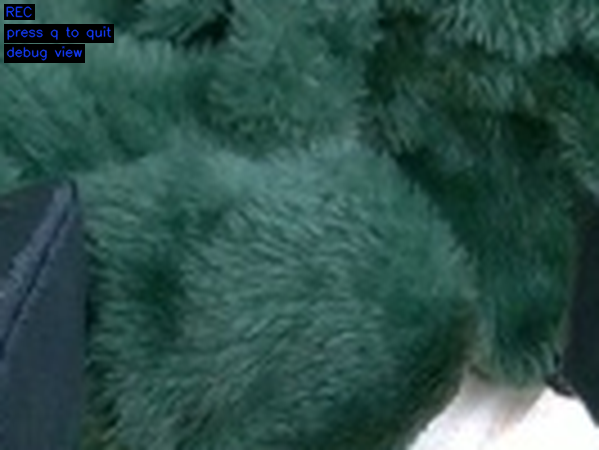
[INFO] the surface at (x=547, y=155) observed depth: 16 cm.
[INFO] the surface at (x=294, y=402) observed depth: 12 cm.
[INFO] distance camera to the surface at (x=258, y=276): 11 cm.
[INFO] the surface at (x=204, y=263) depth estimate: 12 cm.
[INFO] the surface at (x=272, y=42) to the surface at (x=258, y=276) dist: 4 cm.
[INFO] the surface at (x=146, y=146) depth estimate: 14 cm.
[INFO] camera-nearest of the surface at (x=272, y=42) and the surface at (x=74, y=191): The surface at (x=74, y=191).
